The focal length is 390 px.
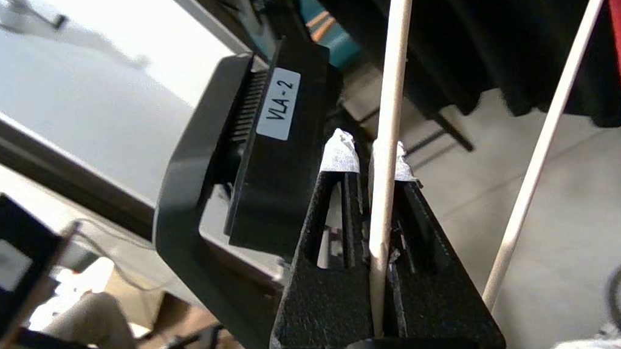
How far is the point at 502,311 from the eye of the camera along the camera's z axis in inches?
37.72

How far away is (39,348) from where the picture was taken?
122.6 cm

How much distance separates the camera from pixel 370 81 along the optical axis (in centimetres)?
170.9

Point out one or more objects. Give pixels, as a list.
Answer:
- hanger (390,98)

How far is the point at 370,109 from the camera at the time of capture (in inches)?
69.27
